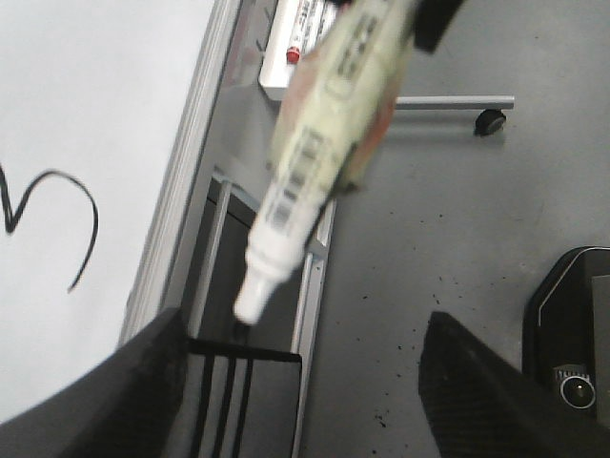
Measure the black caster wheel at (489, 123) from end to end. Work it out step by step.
True span ≈ 5.7 cm
Edge pixels: (489, 110), (489, 135)
Apparent span = 135 - 110 = 25 px
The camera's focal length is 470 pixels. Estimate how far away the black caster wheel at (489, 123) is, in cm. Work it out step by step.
Distance from the camera = focal length × true span / apparent span = 470 × 5.7 / 25 = 107.2 cm
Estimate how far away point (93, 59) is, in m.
0.28
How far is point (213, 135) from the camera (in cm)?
34.1
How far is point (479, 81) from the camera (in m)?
1.16
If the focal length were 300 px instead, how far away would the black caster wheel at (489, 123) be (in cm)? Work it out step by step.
Distance from the camera = focal length × true span / apparent span = 300 × 5.7 / 25 = 68.4 cm
